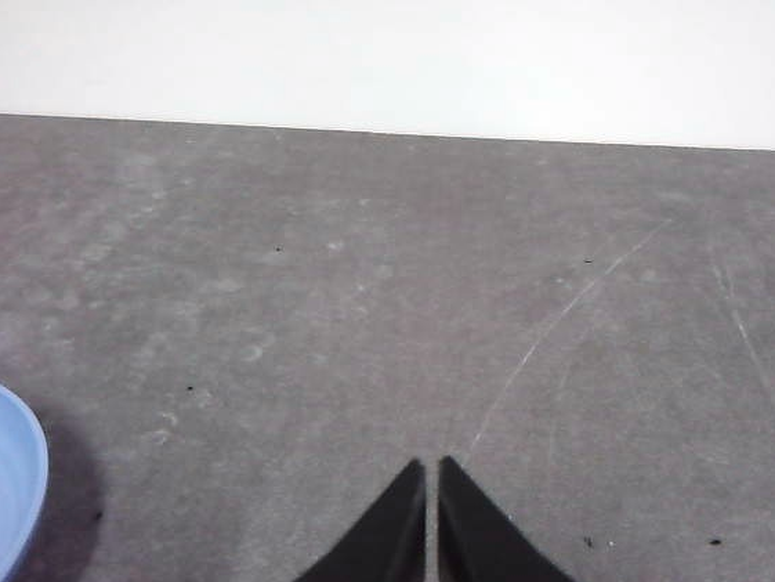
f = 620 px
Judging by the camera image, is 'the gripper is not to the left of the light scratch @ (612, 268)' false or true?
false
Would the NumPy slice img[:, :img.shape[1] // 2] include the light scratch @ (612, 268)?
no
